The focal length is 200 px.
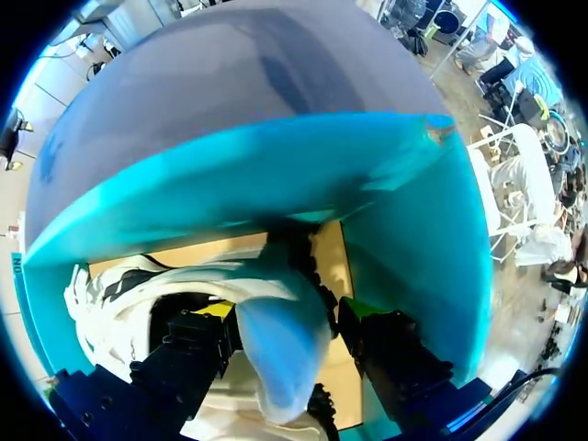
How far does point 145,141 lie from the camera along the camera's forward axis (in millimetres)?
184

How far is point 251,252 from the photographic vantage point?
0.532 ft

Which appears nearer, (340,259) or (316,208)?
(316,208)

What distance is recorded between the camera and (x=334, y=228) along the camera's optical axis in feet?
0.553

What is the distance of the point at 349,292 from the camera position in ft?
0.535

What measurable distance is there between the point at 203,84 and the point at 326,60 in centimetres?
17.2

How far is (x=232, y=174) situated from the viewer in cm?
5.1

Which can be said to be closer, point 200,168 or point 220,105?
point 200,168

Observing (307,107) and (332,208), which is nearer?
(332,208)

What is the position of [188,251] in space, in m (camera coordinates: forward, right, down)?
(0.167, -0.099, 0.025)

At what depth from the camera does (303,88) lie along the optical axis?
0.188 metres

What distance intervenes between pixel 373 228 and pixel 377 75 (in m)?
0.238

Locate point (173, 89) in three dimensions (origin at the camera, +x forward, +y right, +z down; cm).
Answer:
(19.1, -17.4, -19.8)

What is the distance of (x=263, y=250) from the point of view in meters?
0.163

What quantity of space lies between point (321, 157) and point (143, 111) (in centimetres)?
31.0

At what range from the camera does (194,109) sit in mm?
187

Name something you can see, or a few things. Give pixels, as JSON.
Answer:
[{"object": "shoe", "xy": [275, 359]}]

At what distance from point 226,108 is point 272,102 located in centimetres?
5.4
